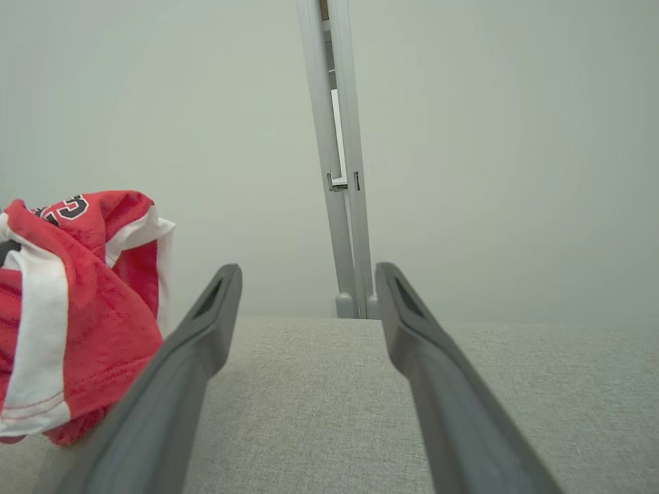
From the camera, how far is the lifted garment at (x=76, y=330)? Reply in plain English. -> Around 0.170 meters.
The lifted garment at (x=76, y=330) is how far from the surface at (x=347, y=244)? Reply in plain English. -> 0.573 meters or so.
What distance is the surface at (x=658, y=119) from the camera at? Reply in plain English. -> Maybe 0.523 meters.
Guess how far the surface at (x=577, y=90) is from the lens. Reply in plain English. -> About 0.530 meters from the camera.
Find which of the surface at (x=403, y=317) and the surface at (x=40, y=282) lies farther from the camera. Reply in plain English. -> My answer is the surface at (x=40, y=282).
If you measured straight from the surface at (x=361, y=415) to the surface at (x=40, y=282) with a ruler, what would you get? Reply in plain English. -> About 0.247 meters.
